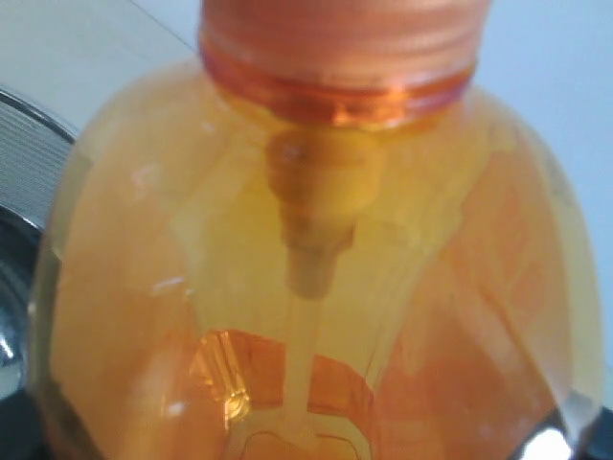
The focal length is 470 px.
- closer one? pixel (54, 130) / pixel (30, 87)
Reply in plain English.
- Comparing pixel (54, 130) and pixel (30, 87), the smaller distance from the camera belongs to pixel (54, 130).
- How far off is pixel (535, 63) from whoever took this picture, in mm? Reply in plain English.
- Pixel (535, 63) has a depth from the camera of 333 mm.
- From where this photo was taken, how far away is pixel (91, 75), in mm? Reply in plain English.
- Looking through the camera, pixel (91, 75) is about 361 mm away.
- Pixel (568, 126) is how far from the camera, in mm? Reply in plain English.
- Pixel (568, 126) is at a depth of 345 mm.
